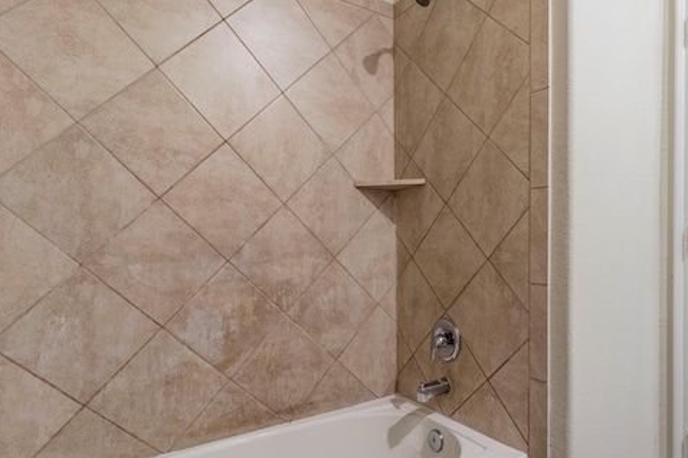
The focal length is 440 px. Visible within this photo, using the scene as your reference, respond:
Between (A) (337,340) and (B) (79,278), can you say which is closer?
(B) (79,278)

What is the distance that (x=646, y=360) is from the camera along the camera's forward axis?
4.71 ft

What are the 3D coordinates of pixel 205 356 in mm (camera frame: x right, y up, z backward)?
(-463, -430, -1488)

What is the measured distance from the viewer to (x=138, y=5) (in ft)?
4.76

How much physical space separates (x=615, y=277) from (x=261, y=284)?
1.18 metres

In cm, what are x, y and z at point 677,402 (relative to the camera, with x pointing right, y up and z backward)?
(115, -60, -142)

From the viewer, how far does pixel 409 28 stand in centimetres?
186

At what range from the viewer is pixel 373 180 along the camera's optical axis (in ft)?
6.00

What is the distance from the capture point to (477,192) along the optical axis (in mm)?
1488

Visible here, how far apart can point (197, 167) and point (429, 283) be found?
93 cm

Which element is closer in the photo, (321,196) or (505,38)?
(505,38)

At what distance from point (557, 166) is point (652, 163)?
501 mm

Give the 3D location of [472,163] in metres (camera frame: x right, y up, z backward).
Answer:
(0.44, 0.22, -1.51)

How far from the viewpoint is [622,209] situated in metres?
1.37

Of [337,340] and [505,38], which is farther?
[337,340]

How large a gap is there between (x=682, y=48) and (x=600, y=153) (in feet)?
1.79

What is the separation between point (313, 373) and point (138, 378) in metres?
0.60

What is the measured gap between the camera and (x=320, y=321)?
1708mm

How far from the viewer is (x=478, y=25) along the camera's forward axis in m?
1.51

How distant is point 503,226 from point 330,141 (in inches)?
29.3

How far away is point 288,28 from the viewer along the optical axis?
1687 millimetres
